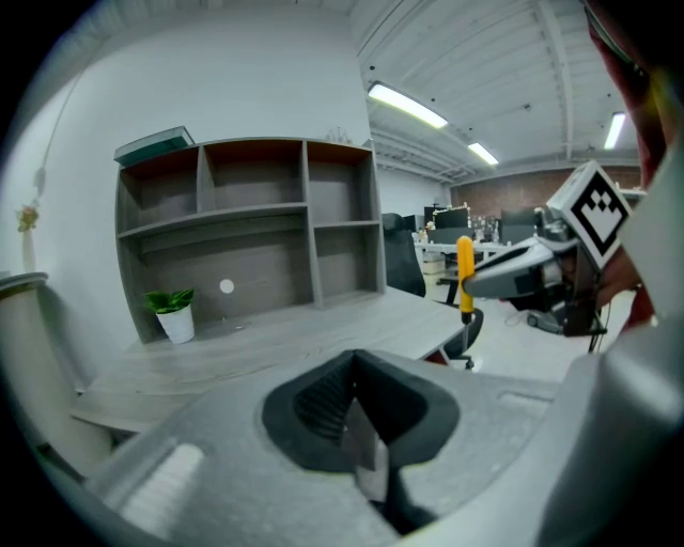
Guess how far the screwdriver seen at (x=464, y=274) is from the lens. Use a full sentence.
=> From the lens, the screwdriver seen at (x=464, y=274) is about 16.9 centimetres away.
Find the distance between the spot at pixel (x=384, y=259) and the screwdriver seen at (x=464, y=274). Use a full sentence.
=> The 3D distance between the spot at pixel (x=384, y=259) and the screwdriver seen at (x=464, y=274) comes to 43.9 centimetres.
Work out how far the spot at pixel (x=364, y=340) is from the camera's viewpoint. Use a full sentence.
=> In camera coordinates, the spot at pixel (x=364, y=340) has a depth of 34.0 centimetres.
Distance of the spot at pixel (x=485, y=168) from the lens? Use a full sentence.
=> The image puts the spot at pixel (x=485, y=168) at a depth of 306.3 centimetres.
